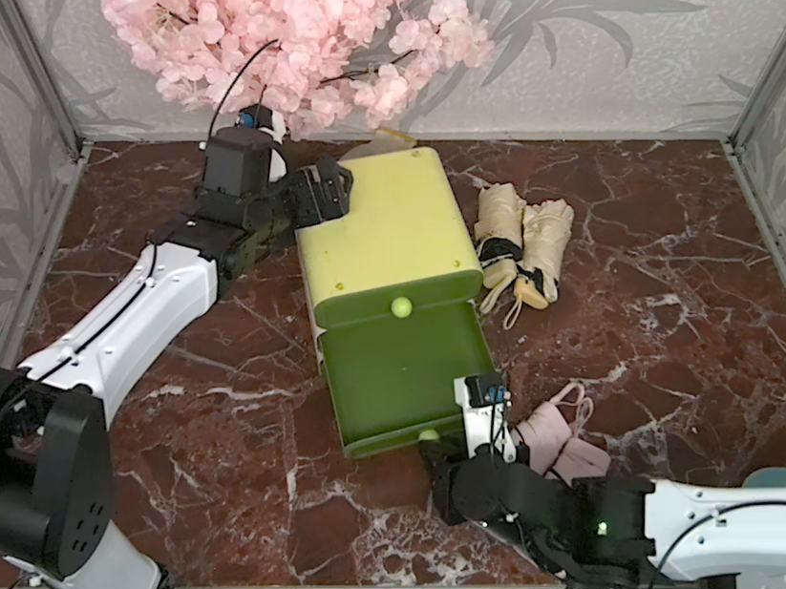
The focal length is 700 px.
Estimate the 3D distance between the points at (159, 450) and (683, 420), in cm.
67.4
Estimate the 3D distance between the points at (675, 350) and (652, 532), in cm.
47.6
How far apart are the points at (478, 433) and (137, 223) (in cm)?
67.2
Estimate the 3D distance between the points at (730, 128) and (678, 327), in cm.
45.0
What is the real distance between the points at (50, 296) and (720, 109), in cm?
114.3
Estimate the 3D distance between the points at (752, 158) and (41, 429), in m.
1.197
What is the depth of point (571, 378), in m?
0.951
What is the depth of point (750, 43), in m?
1.124
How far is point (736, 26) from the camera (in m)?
1.112
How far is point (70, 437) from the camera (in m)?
0.439
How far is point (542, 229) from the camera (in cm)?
103.7
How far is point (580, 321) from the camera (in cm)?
100.5
